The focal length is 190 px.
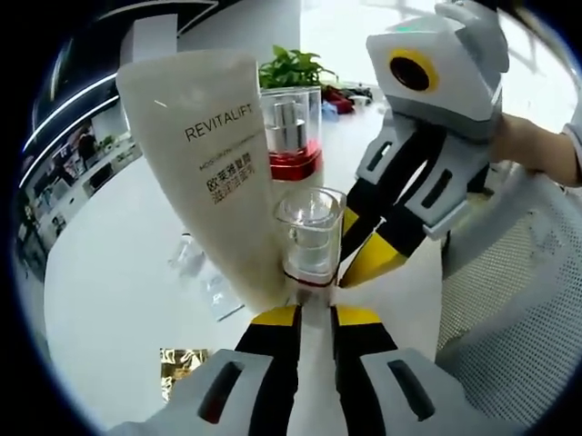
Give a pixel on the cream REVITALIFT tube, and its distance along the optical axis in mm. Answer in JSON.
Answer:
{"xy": [215, 163], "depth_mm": 55}

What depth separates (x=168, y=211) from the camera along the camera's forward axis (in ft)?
0.936

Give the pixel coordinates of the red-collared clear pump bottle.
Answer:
[291, 136]

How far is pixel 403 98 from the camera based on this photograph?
8.9cm

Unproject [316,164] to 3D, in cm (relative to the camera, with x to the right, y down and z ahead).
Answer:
(0.4, -3.3, 10.5)

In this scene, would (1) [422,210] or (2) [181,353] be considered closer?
(1) [422,210]

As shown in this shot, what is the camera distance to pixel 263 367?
52mm

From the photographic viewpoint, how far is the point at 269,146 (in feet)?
0.312

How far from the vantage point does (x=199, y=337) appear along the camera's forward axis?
0.138 m

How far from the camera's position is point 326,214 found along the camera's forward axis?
8.3cm

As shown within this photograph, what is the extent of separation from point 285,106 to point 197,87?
0.052 m

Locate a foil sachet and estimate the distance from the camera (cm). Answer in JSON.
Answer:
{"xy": [179, 363], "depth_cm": 11.3}

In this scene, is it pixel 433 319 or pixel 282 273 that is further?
pixel 433 319

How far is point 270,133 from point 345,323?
10.2cm

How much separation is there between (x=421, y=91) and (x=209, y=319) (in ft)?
0.792

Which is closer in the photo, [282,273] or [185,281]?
[282,273]

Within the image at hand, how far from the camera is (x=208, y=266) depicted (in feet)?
0.659

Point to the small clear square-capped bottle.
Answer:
(309, 233)

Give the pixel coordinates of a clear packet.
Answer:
[195, 268]

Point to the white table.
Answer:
(109, 282)

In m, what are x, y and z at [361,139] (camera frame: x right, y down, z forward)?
(0.150, -0.243, 0.504)

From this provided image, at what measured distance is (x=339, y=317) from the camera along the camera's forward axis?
9.0cm

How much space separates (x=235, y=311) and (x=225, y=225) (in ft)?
0.437
